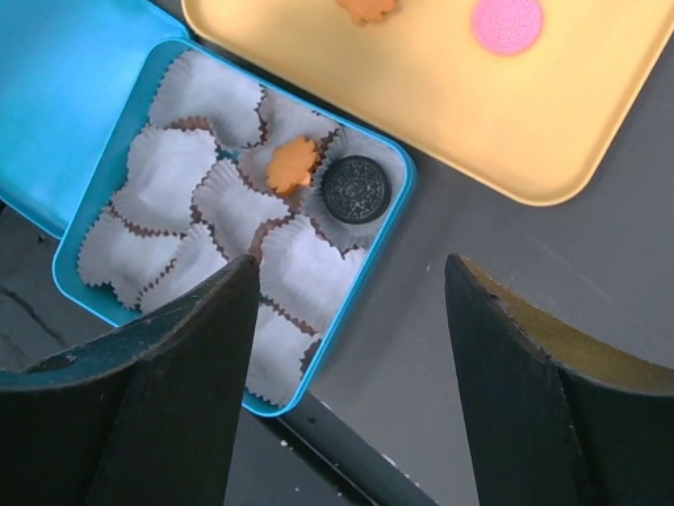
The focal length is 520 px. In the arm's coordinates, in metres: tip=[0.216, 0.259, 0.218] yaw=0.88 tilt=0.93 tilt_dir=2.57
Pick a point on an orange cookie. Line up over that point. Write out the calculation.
Orange cookie: at (292, 164)
Going straight down, the gripper lands at: (400, 240)
Error right in the image: about -0.071 m
Error up in the image: about 0.050 m
Image right, in the arm's axes = (cos(yaw), sin(yaw)) = (cos(0.88), sin(0.88)) = (0.637, 0.771)
Image up, in the arm's axes = (-sin(yaw), cos(yaw)) = (-0.771, 0.637)
Move = error right * image right + error up * image up = -0.071 * (0.637, 0.771) + 0.050 * (-0.771, 0.637) = (-0.084, -0.023) m
New position = tip + move = (0.216, 0.259) + (-0.084, -0.023) = (0.132, 0.236) m
Length of the move = sqrt((-0.084)^2 + (-0.023)^2) = 0.087 m
Lined up before moving (within 0.02 m)? 0.087 >= 0.02, so no
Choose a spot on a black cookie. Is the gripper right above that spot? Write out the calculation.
Black cookie: at (358, 188)
Going straight down, the gripper lands at: (400, 240)
Error right in the image: about -0.029 m
Error up in the image: about 0.035 m
Image right, in the arm's axes = (cos(yaw), sin(yaw)) = (cos(0.88), sin(0.88)) = (0.637, 0.771)
Image up, in the arm's axes = (-sin(yaw), cos(yaw)) = (-0.771, 0.637)
Move = error right * image right + error up * image up = -0.029 * (0.637, 0.771) + 0.035 * (-0.771, 0.637) = (-0.045, 0.000) m
New position = tip + move = (0.216, 0.259) + (-0.045, 0.000) = (0.171, 0.259) m
Length of the move = sqrt((-0.045)^2 + 0.000^2) = 0.045 m
Lined up (within 0.02 m)? 0.045 >= 0.02, so no
